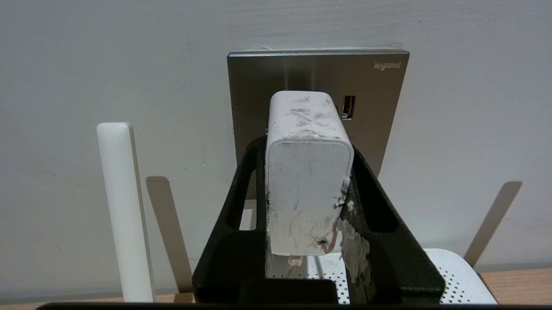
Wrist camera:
the adapter span across = 3.1 cm
the wall socket observed depth = 14.0 cm
camera-to-adapter distance = 10.2 cm
